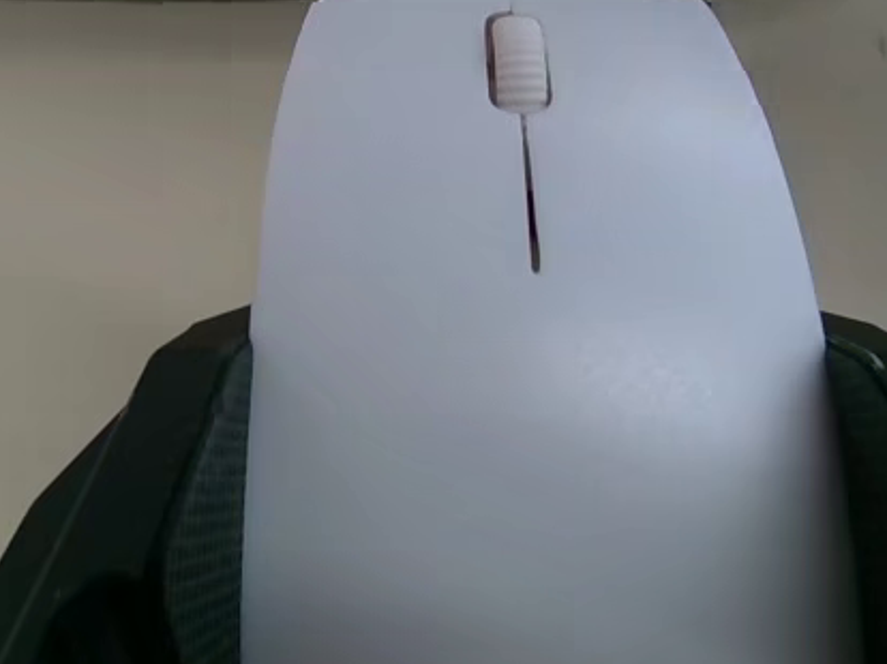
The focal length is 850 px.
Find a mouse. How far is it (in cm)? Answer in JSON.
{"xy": [545, 530], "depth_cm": 7.3}
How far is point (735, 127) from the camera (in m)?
0.095
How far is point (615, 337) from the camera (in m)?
0.080
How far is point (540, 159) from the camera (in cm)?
9.0
